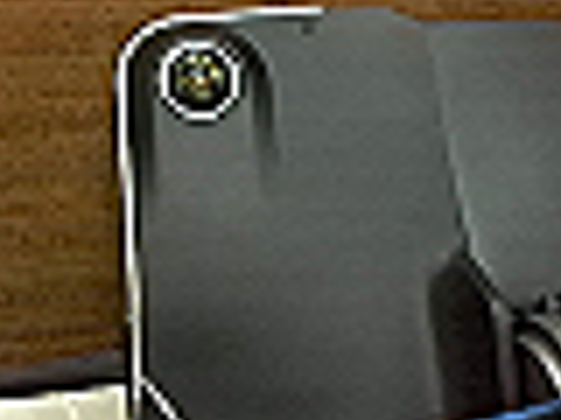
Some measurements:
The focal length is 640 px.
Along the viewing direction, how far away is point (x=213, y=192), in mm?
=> Roughly 437 mm from the viewpoint.
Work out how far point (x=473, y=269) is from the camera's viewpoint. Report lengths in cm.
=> 43.5 cm or so.
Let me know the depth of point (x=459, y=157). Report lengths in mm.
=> Its depth is about 486 mm.
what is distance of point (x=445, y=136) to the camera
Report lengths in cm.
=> It's roughly 46.0 cm from the lens.
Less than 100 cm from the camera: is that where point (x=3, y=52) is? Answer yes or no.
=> Yes
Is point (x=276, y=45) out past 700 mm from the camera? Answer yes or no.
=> No
